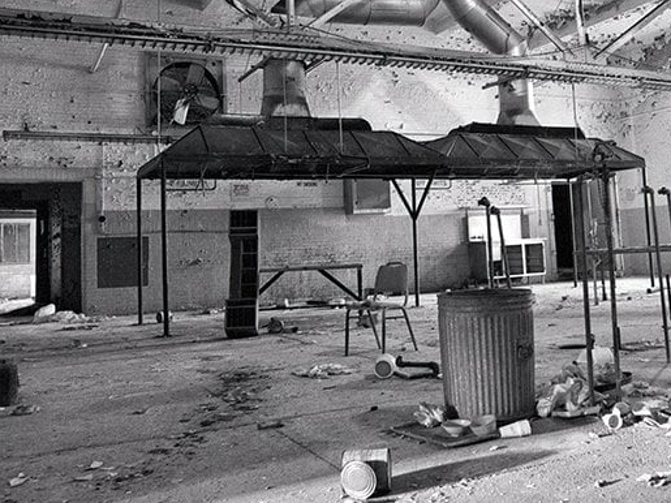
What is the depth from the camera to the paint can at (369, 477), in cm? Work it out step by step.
Edges: (340, 473), (392, 473)
True size across the view ≈ 21.1 cm
Size in pixels = 392 - 340 = 52 px
Focal length ≈ 690 px
Distance = focal length · true size / size in pixels = 690 · 21.1 / 52 = 280.0 cm
